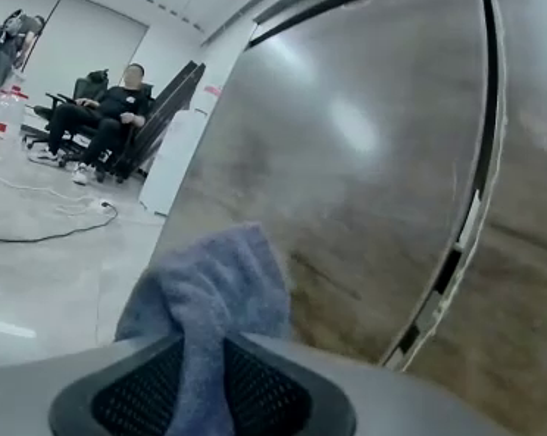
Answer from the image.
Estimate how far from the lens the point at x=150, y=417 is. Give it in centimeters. 6.1 cm or so.
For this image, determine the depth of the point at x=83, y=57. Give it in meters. Roughly 2.113 m.
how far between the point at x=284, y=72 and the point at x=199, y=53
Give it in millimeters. It comes to 4079 mm.
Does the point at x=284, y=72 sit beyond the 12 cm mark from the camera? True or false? True
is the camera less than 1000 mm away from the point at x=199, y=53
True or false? False
